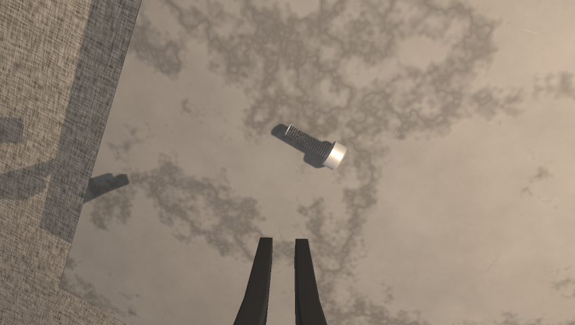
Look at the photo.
the spot at <470, 190> depth (from camera) (cm): 31.5
viewer distance to the spot at <546, 264> (cm): 32.6
the bolt @ <320, 147> range from camera (cm): 30.4
depth at the spot at <551, 276> (cm): 33.0
which farther the spot at <52, 26> or the spot at <193, 276>: spot at <52, 26>
the spot at <202, 168> depth value (cm): 35.4
measured depth of the spot at <430, 254> (cm): 34.3
